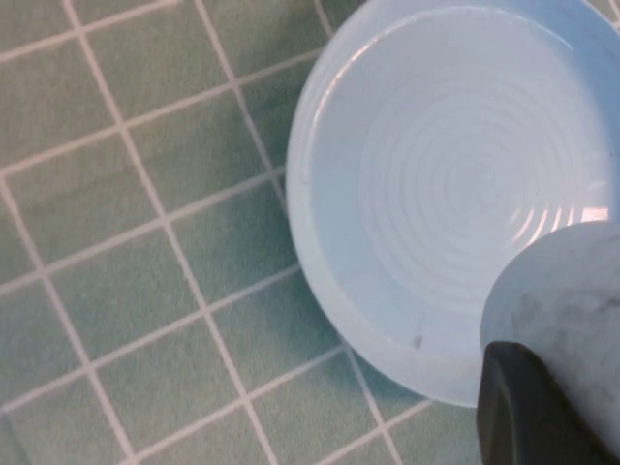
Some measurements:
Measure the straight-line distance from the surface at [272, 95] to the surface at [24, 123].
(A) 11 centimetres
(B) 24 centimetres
A
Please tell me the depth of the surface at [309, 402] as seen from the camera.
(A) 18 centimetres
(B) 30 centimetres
B
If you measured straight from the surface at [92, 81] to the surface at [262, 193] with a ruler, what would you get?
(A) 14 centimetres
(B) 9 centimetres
B
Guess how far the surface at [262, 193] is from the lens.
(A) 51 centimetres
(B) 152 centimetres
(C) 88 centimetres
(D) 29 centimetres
D
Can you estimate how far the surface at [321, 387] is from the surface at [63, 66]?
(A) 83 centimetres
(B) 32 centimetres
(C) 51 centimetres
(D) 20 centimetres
D
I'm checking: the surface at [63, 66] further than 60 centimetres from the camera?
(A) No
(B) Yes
A
